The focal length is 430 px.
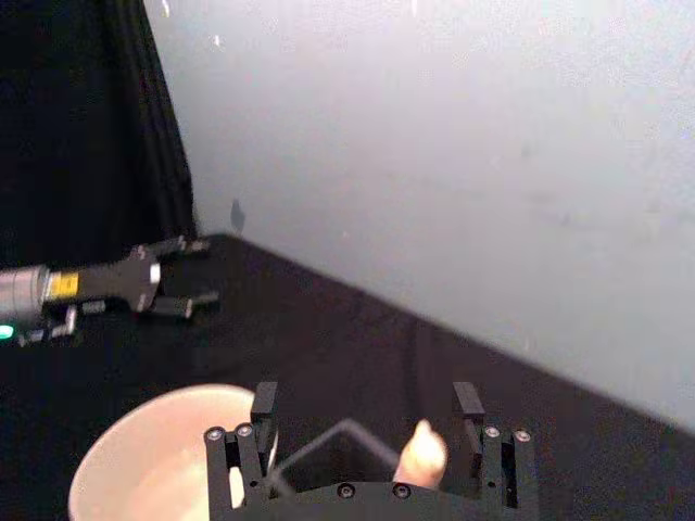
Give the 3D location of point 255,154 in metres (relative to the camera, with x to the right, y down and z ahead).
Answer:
(-0.158, -0.187, 0.753)

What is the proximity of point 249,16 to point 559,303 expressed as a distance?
58.2cm

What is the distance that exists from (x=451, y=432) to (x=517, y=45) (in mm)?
342

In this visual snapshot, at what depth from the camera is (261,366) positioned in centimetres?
48.3

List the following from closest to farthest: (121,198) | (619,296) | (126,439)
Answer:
1. (126,439)
2. (619,296)
3. (121,198)

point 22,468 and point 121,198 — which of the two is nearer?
point 22,468

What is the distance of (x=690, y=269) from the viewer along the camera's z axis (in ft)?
1.066

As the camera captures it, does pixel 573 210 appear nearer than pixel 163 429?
No

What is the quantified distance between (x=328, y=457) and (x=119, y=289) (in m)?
0.275

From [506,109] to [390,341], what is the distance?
278 mm

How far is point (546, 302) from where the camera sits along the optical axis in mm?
425

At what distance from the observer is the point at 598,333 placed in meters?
0.395

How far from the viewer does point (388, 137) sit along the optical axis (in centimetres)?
50.9

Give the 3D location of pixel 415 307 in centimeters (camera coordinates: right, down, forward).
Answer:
(9.4, 6.3, 57.3)

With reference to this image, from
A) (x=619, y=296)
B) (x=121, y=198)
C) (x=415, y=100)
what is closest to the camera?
(x=619, y=296)

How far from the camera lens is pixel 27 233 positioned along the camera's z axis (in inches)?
34.02

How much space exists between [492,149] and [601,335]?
0.667ft

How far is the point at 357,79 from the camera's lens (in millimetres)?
516

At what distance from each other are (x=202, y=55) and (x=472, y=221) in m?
0.610

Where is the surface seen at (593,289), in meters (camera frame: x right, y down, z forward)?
(0.225, 0.026, 0.385)

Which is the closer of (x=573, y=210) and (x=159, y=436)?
(x=159, y=436)

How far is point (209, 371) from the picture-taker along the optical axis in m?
0.482

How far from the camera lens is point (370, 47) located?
485 mm
